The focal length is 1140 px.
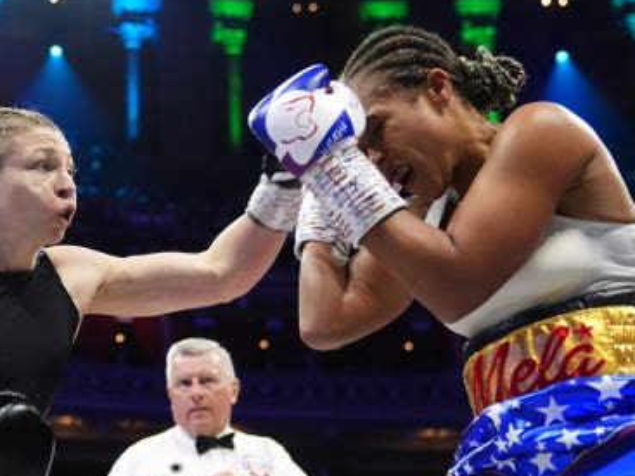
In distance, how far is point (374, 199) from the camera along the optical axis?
2.40 meters

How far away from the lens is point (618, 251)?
254 cm

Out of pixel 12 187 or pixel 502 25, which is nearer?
pixel 12 187

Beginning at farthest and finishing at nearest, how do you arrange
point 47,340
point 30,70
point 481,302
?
point 30,70 > point 47,340 > point 481,302

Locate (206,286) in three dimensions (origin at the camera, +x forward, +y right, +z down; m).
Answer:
(3.44, -0.34, 0.15)

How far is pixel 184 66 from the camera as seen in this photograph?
809 inches

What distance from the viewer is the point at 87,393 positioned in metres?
16.9

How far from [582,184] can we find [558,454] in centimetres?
60

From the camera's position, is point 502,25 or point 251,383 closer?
point 251,383

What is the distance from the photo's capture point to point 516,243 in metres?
2.40

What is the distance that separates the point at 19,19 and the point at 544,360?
19.3 metres

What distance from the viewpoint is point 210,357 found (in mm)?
5284

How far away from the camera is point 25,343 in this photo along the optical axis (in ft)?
9.28

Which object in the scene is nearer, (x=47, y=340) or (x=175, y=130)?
(x=47, y=340)

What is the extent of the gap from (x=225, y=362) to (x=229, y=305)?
13797 mm

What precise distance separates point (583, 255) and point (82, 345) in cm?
1729

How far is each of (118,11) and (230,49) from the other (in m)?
2.17

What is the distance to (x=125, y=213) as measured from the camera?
18.3 metres

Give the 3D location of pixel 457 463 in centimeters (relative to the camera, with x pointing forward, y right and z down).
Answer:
(254, 31, 50)

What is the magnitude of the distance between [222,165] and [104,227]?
11.2ft

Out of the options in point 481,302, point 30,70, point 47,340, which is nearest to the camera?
point 481,302

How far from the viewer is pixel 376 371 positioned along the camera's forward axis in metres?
19.0

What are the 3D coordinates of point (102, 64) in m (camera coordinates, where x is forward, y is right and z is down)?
(20.87, -3.95, -3.19)
